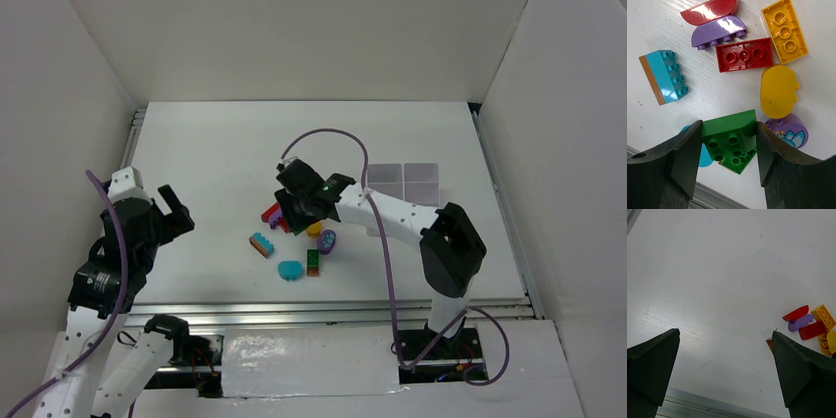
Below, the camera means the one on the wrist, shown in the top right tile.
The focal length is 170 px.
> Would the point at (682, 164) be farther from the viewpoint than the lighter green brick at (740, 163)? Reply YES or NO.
NO
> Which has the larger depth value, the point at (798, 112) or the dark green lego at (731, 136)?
point at (798, 112)
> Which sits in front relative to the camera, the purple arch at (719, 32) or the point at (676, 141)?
point at (676, 141)
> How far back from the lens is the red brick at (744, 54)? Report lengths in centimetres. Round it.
20
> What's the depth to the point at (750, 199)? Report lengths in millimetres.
290
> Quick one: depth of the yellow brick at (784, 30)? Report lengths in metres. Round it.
0.19
